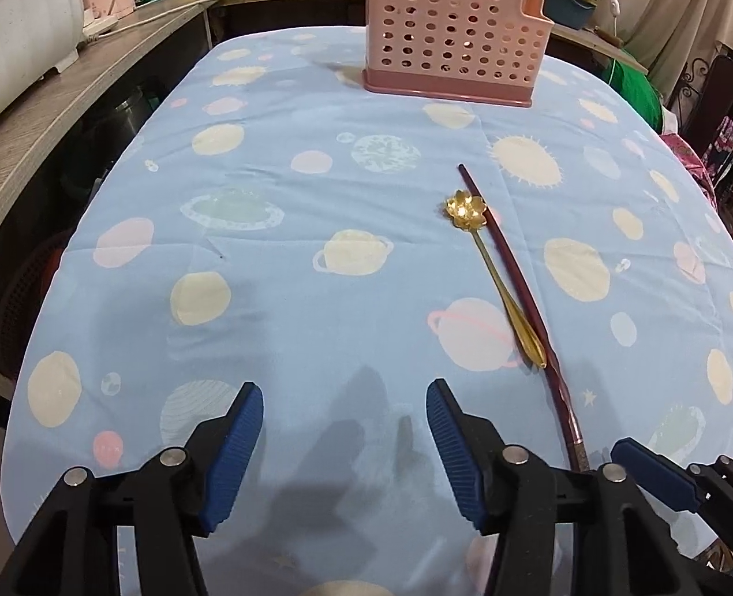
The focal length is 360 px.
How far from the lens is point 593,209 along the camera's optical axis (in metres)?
0.24

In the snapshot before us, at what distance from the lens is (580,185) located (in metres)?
0.25

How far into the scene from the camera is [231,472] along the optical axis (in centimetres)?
7.8

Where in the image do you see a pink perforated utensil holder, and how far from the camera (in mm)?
(452,32), 252 mm

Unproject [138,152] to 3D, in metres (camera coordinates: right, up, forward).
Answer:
(-0.200, 0.129, 0.248)

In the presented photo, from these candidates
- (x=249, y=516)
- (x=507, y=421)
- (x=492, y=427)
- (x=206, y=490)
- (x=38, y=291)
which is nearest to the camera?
(x=206, y=490)

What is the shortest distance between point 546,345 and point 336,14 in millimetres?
809

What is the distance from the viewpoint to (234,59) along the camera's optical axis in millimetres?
363

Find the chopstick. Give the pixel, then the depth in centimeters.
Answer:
[515,277], 19.5 centimeters

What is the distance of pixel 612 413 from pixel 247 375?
19.5 centimetres

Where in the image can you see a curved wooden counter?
[30, 150]

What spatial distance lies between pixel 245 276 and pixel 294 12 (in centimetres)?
76.4

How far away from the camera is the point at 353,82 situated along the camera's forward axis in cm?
31.9

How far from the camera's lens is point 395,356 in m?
0.17

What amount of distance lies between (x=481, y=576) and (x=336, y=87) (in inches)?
15.50

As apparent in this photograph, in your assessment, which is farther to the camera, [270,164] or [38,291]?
[38,291]

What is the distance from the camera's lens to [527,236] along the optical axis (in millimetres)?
216

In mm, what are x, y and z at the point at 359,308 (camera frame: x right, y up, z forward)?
(-4, -5, 181)

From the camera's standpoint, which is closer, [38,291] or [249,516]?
[249,516]

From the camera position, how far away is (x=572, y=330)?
0.18 meters
